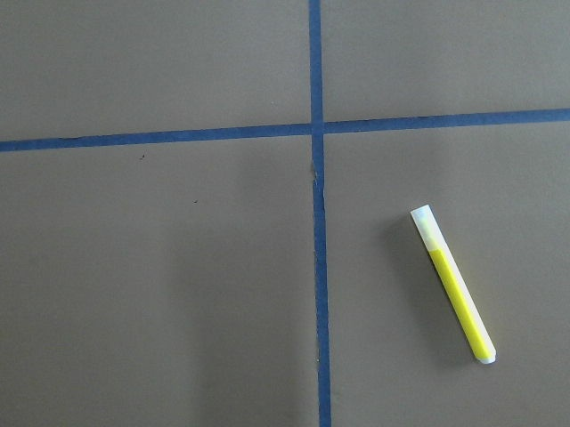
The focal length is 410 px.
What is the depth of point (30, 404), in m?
0.373
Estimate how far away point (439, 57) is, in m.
0.347
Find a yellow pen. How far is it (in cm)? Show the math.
Pixel: (461, 302)
Opposite edges: (419, 208), (489, 362)
Apparent span = √((489 − 419)² + (362 − 208)²) = 169 px
True span ≈ 13.2 cm
Depth = focal length × true span / apparent span = 410 × 13.2 / 169 = 32.0 cm
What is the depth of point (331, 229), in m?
0.351
